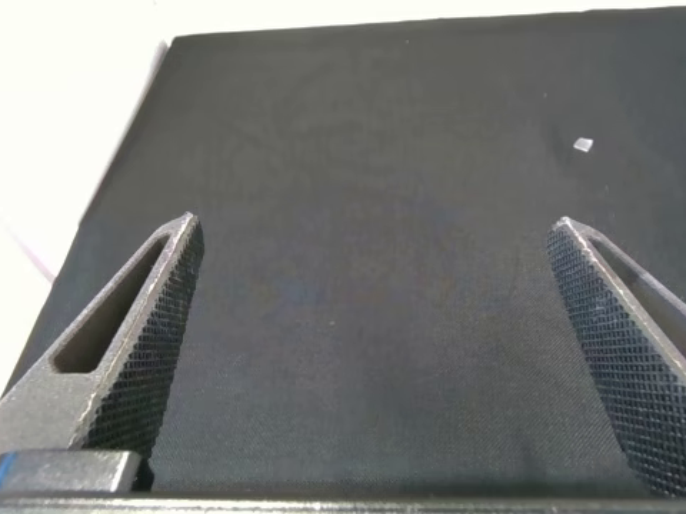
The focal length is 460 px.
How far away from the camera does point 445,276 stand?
37.2 centimetres

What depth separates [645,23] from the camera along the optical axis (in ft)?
2.009

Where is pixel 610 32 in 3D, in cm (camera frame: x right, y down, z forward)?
(35.1, -29.5, 60.5)

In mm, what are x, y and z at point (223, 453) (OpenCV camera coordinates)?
(-77, 127, 297)

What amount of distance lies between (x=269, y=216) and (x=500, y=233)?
0.206 metres

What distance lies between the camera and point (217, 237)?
41.6 centimetres

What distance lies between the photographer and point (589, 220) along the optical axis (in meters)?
0.397

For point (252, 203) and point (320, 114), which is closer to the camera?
point (252, 203)

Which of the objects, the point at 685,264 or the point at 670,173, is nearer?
the point at 685,264

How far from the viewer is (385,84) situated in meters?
0.560

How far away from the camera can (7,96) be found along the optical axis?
41.5 cm

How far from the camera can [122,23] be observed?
1.905ft

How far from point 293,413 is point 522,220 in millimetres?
251

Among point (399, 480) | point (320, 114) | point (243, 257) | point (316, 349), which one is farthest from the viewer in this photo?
point (320, 114)

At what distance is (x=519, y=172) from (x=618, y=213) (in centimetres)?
9.2

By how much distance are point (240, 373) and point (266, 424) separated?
0.044 m

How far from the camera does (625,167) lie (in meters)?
0.437

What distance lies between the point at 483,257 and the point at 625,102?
285mm

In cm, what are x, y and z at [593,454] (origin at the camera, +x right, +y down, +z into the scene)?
(15.3, 12.0, 28.2)

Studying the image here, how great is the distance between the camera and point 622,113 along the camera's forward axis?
0.492 m

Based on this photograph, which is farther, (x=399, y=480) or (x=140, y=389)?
(x=399, y=480)

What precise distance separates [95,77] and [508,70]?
48.8 cm

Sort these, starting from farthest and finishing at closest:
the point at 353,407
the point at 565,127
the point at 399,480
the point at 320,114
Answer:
the point at 320,114, the point at 565,127, the point at 353,407, the point at 399,480
